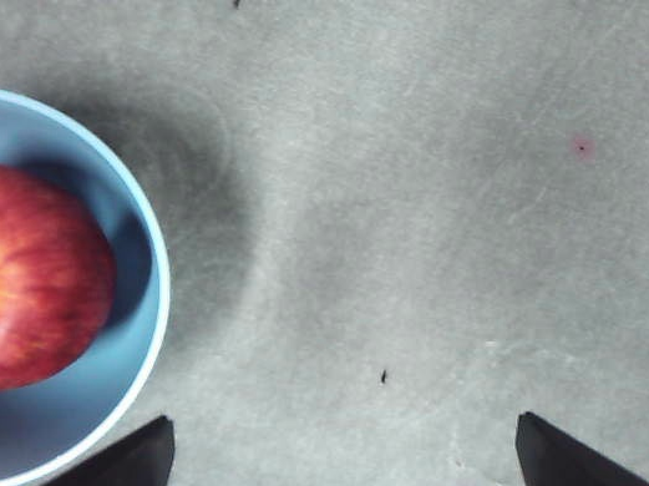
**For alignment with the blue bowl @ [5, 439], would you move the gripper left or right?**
Left

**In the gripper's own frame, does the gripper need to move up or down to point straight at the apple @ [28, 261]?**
Up

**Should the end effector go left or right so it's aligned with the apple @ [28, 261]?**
Left

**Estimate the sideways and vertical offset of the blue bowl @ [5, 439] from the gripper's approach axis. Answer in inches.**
Left by 4.6 in; down by 1.6 in

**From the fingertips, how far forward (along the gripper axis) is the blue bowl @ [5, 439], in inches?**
2.2 in

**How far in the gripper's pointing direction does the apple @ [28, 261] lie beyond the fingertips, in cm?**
5.1 cm

